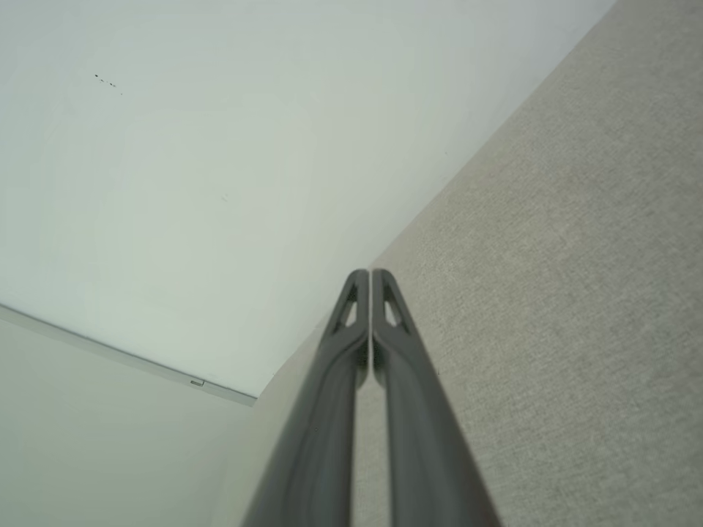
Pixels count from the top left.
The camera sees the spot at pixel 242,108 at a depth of 605 millimeters.
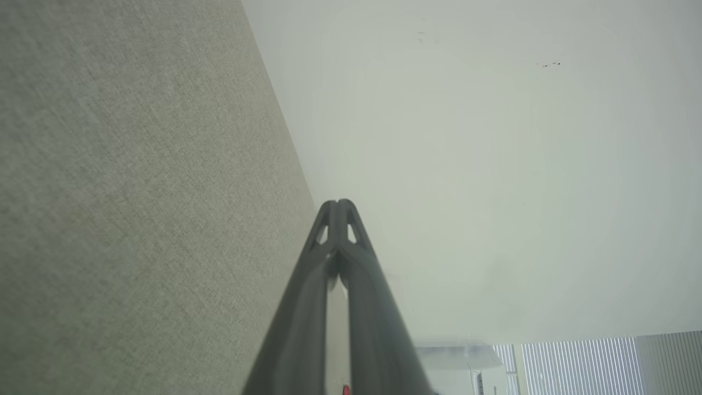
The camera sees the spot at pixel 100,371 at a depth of 129 millimeters.
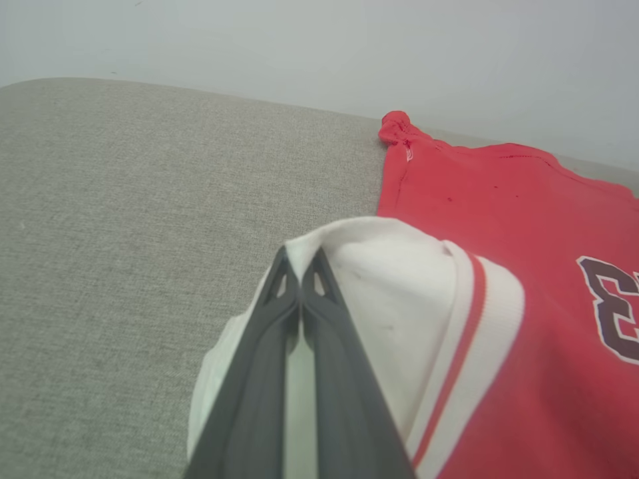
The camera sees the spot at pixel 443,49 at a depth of 493 millimeters.
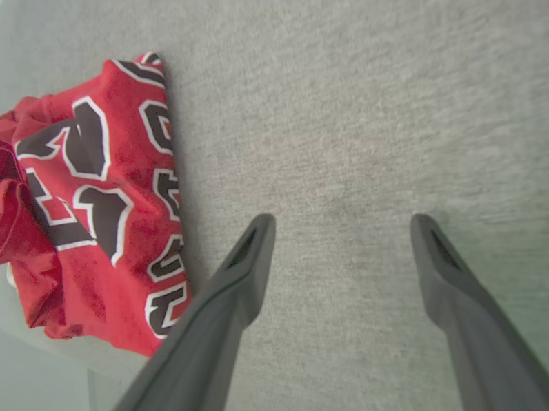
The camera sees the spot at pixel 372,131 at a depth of 113 millimeters.
